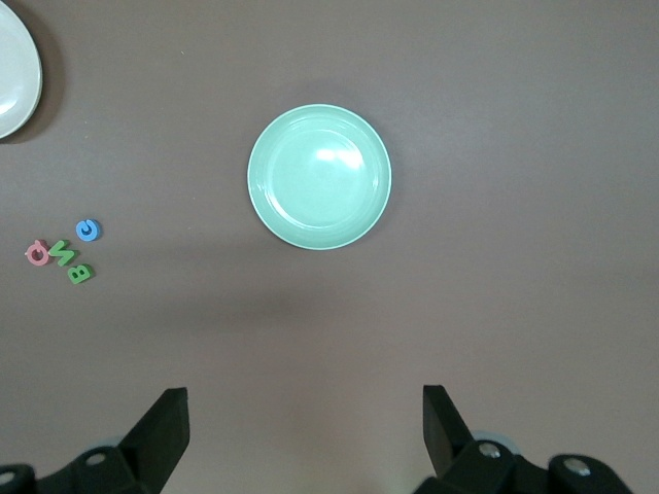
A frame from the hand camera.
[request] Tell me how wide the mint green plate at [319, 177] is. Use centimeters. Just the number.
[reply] 19.6
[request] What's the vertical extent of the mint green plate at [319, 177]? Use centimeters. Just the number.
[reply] 1.8
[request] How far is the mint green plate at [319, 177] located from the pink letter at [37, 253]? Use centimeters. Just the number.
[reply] 43.9
